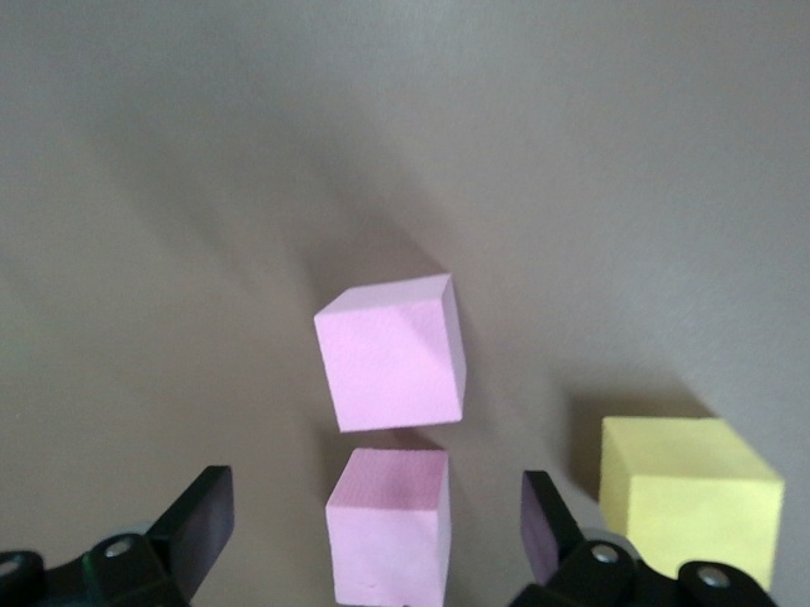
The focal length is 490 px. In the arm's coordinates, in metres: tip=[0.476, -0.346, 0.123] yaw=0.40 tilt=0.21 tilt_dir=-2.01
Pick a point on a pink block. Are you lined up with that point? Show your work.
Pink block: pixel (389, 502)
Spot straight below the gripper: (410, 407)
Error right in the picture ~ -0.014 m
Error up in the picture ~ -0.059 m
Picture right, in the arm's axes = (cos(yaw), sin(yaw)) = (cos(0.40), sin(0.40)) = (0.921, 0.389)
Picture up, in the arm's axes = (-sin(yaw), cos(yaw)) = (-0.389, 0.921)
Move = error right * picture right + error up * picture up = -0.014 * (0.921, 0.389) + (-0.059) * (-0.389, 0.921) = (0.010, -0.060) m
New position = tip + move = (0.476, -0.346) + (0.010, -0.060) = (0.486, -0.406) m
Distance to move = sqrt(0.010**2 + (-0.060)**2) = 0.061 m
Lined up (within 0.02 m)? 0.061 >= 0.02, so no
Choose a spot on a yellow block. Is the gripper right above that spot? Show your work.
Yellow block: pixel (690, 493)
Spot straight below the gripper: (410, 407)
Error right in the picture ~ 0.129 m
Error up in the picture ~ -0.037 m
Picture right, in the arm's axes = (cos(yaw), sin(yaw)) = (cos(0.40), sin(0.40)) = (0.921, 0.389)
Picture up, in the arm's axes = (-sin(yaw), cos(yaw)) = (-0.389, 0.921)
Move = error right * picture right + error up * picture up = 0.129 * (0.921, 0.389) + (-0.037) * (-0.389, 0.921) = (0.133, 0.016) m
New position = tip + move = (0.476, -0.346) + (0.133, 0.016) = (0.609, -0.330) m
Distance to move = sqrt(0.133**2 + 0.016**2) = 0.134 m
Lined up (within 0.02 m)? 0.134 >= 0.02, so no
